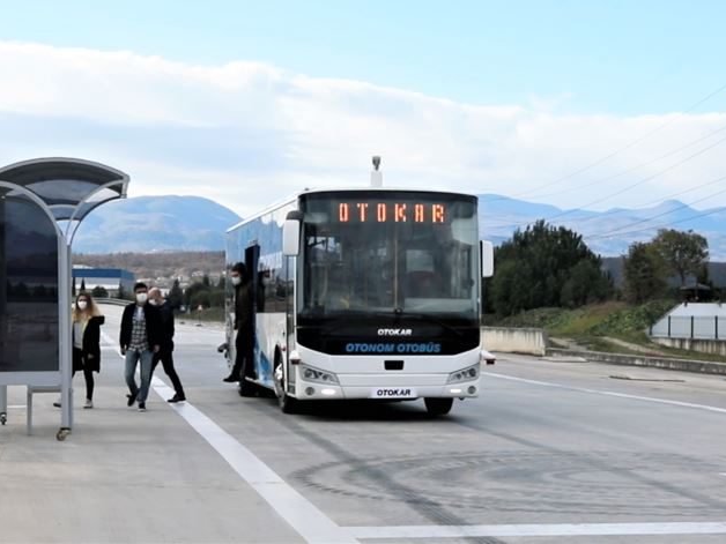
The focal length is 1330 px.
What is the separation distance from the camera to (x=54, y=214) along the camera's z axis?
18035 mm

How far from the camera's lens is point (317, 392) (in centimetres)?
1801

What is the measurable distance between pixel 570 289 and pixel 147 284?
60.5 metres

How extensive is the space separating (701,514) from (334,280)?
8.36 metres

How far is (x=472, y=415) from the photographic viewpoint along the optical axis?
66.2 feet

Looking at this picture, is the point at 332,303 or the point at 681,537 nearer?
the point at 681,537

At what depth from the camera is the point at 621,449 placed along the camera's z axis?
50.3 feet

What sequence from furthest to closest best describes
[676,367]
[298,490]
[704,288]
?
[704,288] → [676,367] → [298,490]

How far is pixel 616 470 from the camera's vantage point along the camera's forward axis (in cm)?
1330

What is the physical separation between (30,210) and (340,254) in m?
4.43

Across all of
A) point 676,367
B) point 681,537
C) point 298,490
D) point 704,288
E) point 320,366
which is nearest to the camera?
point 681,537

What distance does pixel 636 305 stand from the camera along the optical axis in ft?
211

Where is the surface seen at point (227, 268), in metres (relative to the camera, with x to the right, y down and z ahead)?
(-2.66, -0.07, 26.10)

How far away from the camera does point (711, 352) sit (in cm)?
4543

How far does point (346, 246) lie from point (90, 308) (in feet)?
13.7

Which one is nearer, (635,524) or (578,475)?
(635,524)

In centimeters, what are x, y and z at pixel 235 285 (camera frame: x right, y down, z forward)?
(-222, 24, 2313)

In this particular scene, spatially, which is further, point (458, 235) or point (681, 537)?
point (458, 235)

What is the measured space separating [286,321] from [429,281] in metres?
2.10

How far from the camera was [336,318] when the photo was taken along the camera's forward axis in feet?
59.3

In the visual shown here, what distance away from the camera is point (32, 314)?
15744 mm

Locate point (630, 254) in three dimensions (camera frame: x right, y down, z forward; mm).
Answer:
(14654, -950, 73474)

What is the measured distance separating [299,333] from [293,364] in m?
0.46
